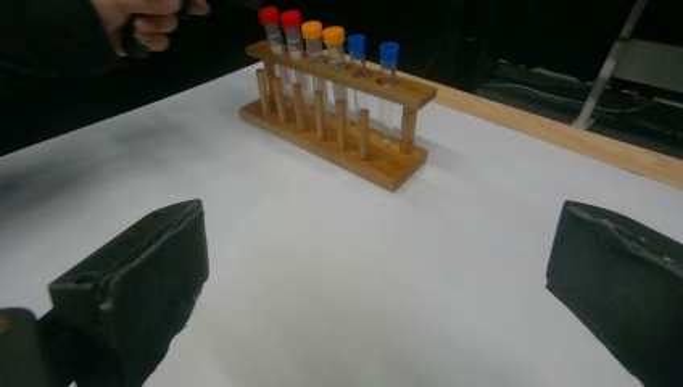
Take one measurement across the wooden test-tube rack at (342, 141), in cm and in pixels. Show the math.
Actual span ~ 9.3 cm
Edges: (322, 157), (345, 71)
Apparent span = sqrt((345 - 322)**2 + (157 - 71)**2) = 89 px
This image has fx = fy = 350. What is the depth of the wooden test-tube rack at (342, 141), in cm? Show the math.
Depth = focal length * actual span / apparent span = 350 * 9.3 / 89 = 36.6 cm
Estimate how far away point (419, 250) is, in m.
0.294
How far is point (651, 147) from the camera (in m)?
1.427
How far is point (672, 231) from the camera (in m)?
0.302
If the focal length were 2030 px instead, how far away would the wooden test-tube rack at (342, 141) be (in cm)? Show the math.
Depth = focal length * actual span / apparent span = 2030 * 9.3 / 89 = 212.1 cm
